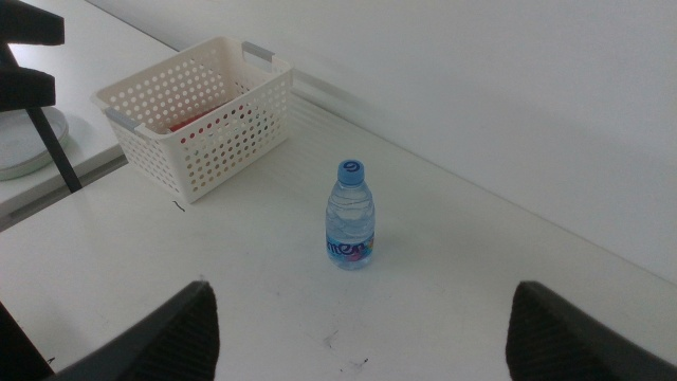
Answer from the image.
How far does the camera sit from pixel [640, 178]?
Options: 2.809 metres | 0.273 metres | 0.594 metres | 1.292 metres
0.594 metres
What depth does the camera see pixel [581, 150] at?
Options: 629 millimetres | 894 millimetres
629 millimetres
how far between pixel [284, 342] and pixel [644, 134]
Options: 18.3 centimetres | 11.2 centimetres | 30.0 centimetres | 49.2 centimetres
49.2 centimetres
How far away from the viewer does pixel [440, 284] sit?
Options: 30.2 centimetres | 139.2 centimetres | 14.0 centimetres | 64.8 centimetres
64.8 centimetres
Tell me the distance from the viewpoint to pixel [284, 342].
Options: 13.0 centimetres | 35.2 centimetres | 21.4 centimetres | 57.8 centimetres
57.8 centimetres
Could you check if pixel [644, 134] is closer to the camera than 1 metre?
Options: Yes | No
Yes
